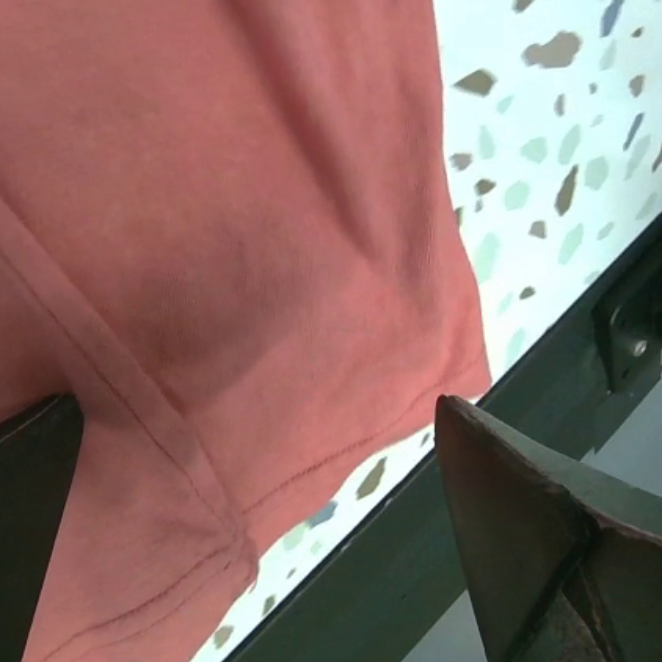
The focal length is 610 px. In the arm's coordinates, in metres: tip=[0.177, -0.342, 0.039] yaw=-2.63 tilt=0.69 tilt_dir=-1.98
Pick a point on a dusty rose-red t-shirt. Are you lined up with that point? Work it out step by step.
Dusty rose-red t-shirt: pixel (118, 165)
Spot straight below the gripper: (213, 367)
Offset right in the picture ≈ -0.018 m
Offset up in the picture ≈ 0.056 m
Picture right, in the arm's axes = (cos(yaw), sin(yaw)) = (cos(-2.63), sin(-2.63)) = (-0.872, -0.490)
Picture up, in the arm's axes = (-sin(yaw), cos(yaw)) = (0.490, -0.872)
Move = offset right * picture right + offset up * picture up = -0.018 * (-0.872, -0.490) + 0.056 * (0.490, -0.872) = (0.043, -0.040) m
Target = tip + move = (0.177, -0.342) + (0.043, -0.040) = (0.220, -0.382) m
Distance to move = sqrt(0.043^2 + (-0.040)^2) = 0.059 m
Lined up (within 0.02 m)? 0.059 >= 0.02, so no
